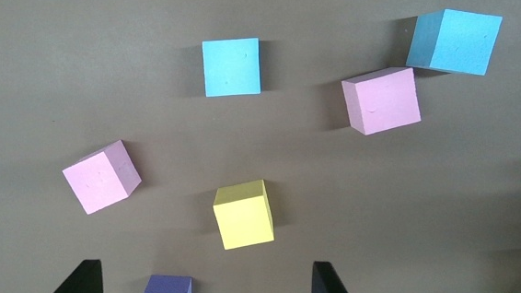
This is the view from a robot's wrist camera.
will need to grip the light blue block seen at [231, 60], how wide is it
(1) 4.1 centimetres
(2) 5.9 centimetres
Answer: (2)
Is the breadth of the pink block seen at [104, 177] smaller than 5.1 centimetres?
(1) No
(2) Yes
Answer: (1)
The yellow block seen at [241, 205]: how wide?
(1) 10.7 centimetres
(2) 6.4 centimetres
(3) 17.9 centimetres
(4) 30.0 centimetres
Answer: (2)
How far would I have to move to get from the pink block seen at [104, 177] to the light blue block seen at [231, 60] in a straight line?
(1) 20.4 centimetres
(2) 10.5 centimetres
Answer: (1)
